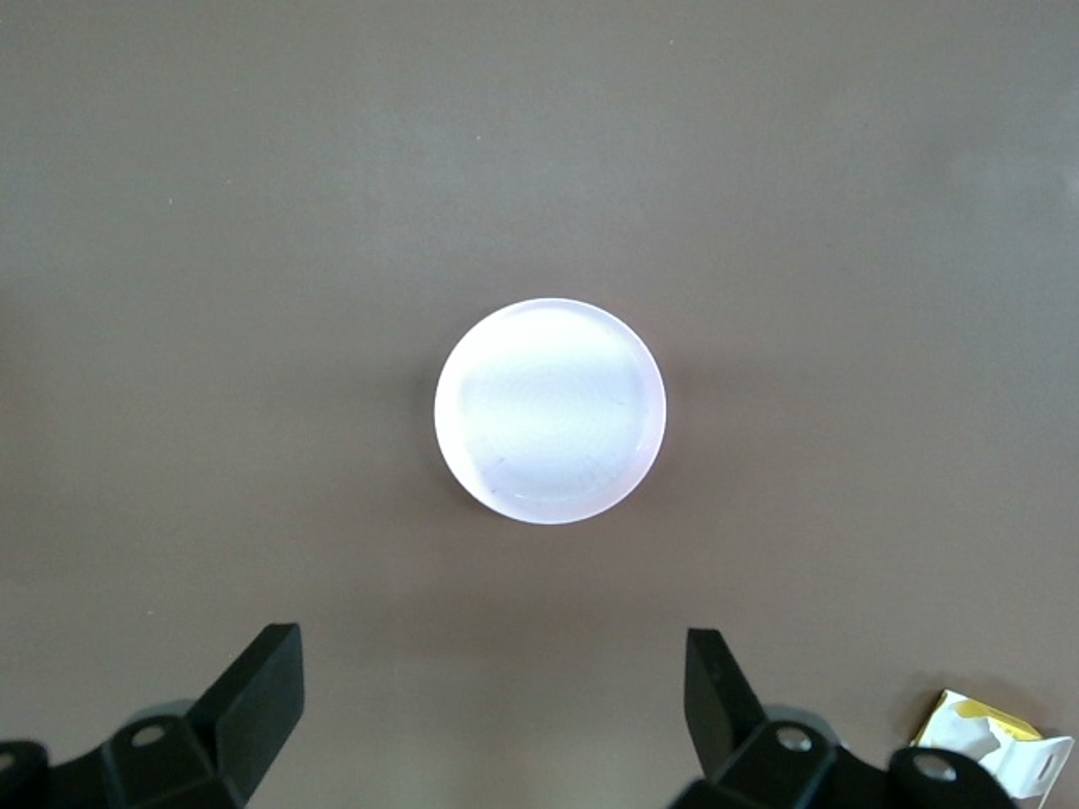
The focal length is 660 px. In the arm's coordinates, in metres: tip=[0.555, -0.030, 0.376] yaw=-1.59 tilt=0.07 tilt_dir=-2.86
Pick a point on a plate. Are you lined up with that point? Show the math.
Plate: at (548, 396)
Going straight down, the gripper lands at: (516, 396)
Error right in the picture: about 0.026 m
Error up in the picture: about -0.001 m
Picture right, in the arm's axes = (cos(yaw), sin(yaw)) = (cos(-1.59), sin(-1.59)) = (-0.019, -1.000)
Picture up, in the arm's axes = (-sin(yaw), cos(yaw)) = (1.000, -0.019)
Move = error right * picture right + error up * picture up = 0.026 * (-0.019, -1.000) + (-0.001) * (1.000, -0.019) = (-0.001, -0.026) m
Target = tip + move = (0.555, -0.030) + (-0.001, -0.026) = (0.554, -0.056) m
Distance to move = sqrt((-0.001)^2 + (-0.026)^2) = 0.026 m
Lined up (within 0.02 m)? 0.026 >= 0.02, so no
